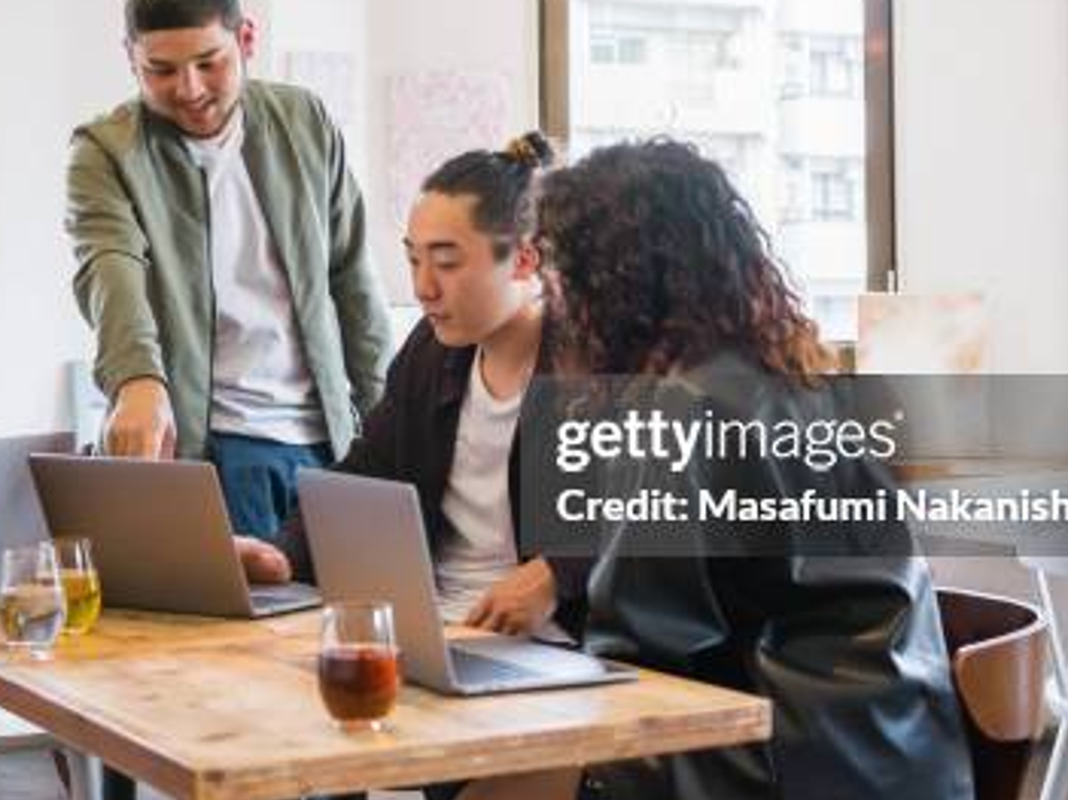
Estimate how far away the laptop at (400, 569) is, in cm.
203.9
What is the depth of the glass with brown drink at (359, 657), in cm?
181.0
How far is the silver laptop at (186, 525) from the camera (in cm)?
246.3
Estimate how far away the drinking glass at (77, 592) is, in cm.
232.0
